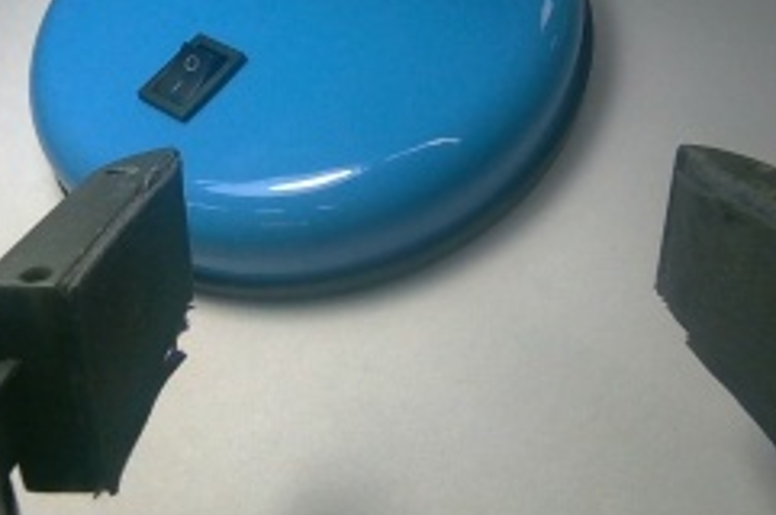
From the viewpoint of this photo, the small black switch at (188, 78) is 0.155 m away.
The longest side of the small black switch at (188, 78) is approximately 0.020 m.
